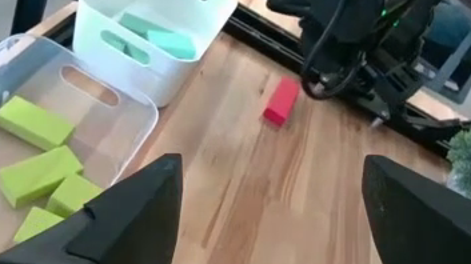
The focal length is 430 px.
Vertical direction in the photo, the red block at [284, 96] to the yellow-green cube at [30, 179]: down.
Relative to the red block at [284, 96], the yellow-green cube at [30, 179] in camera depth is closer.
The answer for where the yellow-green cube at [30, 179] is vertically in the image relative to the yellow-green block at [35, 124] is down.
